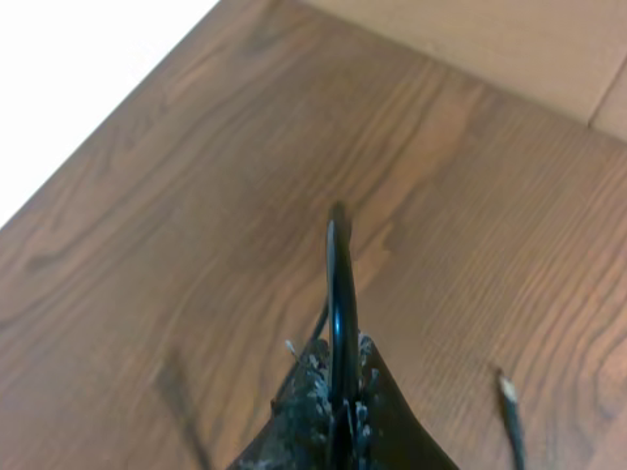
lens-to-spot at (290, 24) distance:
18.3 inches
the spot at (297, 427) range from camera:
2.4 inches
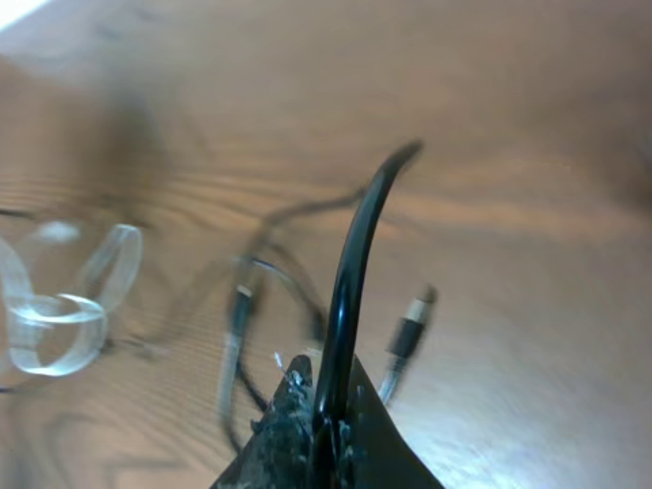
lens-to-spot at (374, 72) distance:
10.9 inches
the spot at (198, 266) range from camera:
13.2 inches
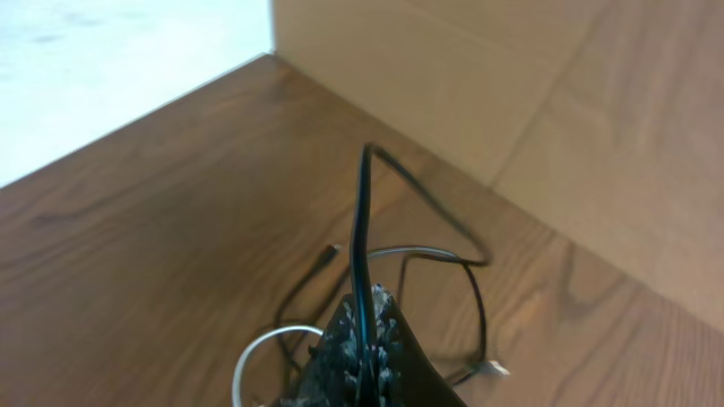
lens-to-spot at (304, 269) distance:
15.4 inches
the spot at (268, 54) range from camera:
24.6 inches
